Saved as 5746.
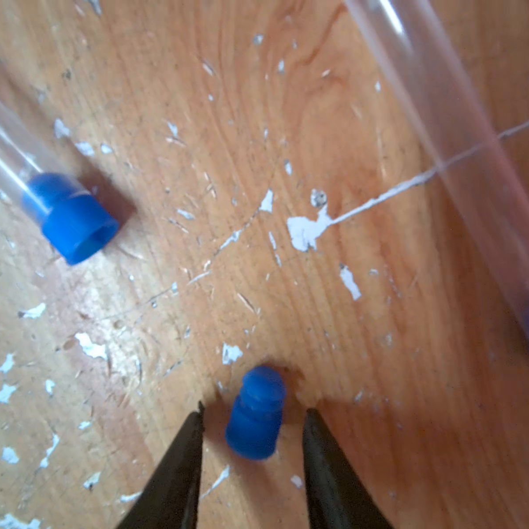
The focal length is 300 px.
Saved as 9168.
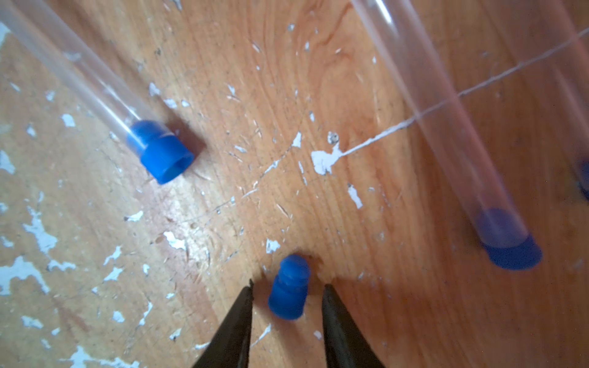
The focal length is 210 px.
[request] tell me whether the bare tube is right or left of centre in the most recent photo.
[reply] right
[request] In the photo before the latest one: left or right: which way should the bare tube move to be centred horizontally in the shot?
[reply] left
